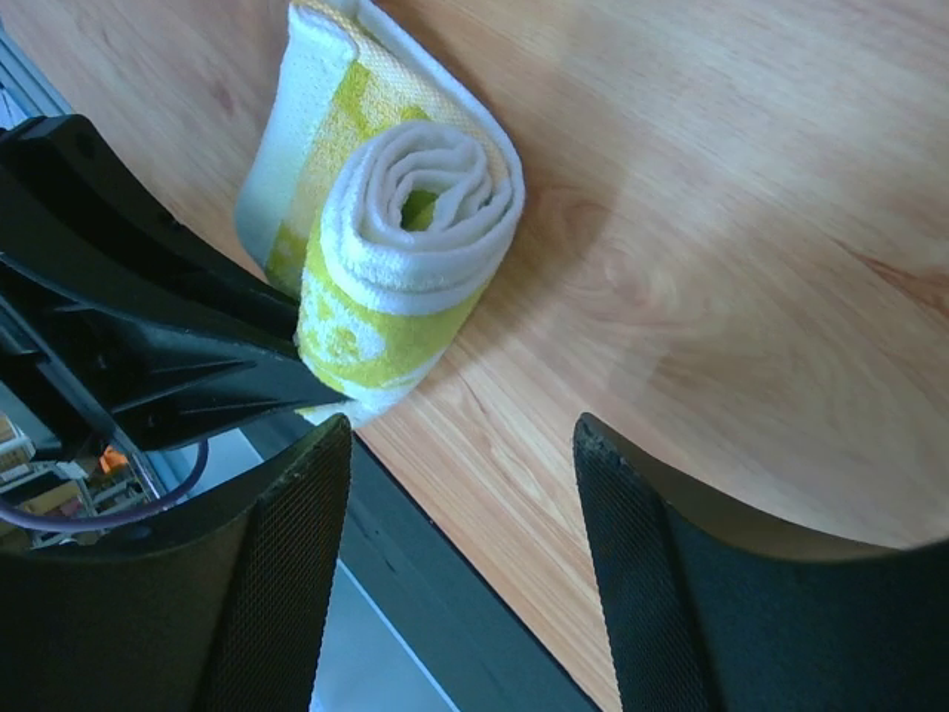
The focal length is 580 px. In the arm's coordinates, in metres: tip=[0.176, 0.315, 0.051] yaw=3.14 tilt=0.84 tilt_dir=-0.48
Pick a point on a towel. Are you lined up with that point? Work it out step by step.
Towel: pixel (380, 203)
Going straight down, the gripper lands at: (553, 376)
Error right in the image ≈ -0.027 m
Error up in the image ≈ 0.054 m
Image right, in the arm's axes = (cos(yaw), sin(yaw)) = (cos(3.14), sin(3.14)) = (-1.000, 0.002)
Image up, in the arm's axes = (-sin(yaw), cos(yaw)) = (-0.002, -1.000)
Move = error right · image right + error up · image up = -0.027 · (-1.000, 0.002) + 0.054 · (-0.002, -1.000) = (0.027, -0.054) m
Target = tip + move = (0.176, 0.315) + (0.027, -0.054) = (0.203, 0.261) m
Length of the move = √(0.027² + (-0.054)²) = 0.060 m
Lined up (within 0.02 m)? 0.060 ≥ 0.02, so no
